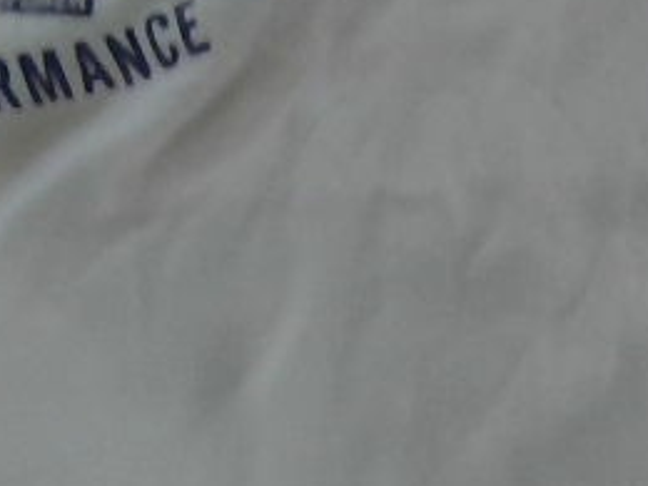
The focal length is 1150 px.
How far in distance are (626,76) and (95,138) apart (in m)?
0.100

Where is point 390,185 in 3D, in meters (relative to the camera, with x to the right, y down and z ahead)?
(0.012, -0.011, 0.214)

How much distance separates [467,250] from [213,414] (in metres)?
0.058

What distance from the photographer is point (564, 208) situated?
0.206 meters

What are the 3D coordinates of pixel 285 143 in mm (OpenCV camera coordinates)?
(-7, -18, 219)

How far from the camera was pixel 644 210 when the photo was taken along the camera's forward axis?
0.203 m

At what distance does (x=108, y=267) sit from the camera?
0.226 m

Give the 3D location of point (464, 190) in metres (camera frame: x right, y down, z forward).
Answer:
(0.026, -0.010, 0.211)

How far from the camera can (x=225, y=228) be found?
0.221 meters

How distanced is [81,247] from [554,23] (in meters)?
0.098

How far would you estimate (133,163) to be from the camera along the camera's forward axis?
0.226 meters

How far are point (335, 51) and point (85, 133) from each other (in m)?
0.050

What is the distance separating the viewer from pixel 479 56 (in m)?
0.211

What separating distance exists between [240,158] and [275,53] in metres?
0.020

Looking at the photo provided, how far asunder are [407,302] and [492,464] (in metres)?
0.034

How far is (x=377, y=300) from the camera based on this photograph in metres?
0.213

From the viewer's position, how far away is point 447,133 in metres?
0.212

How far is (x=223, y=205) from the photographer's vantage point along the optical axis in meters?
0.221
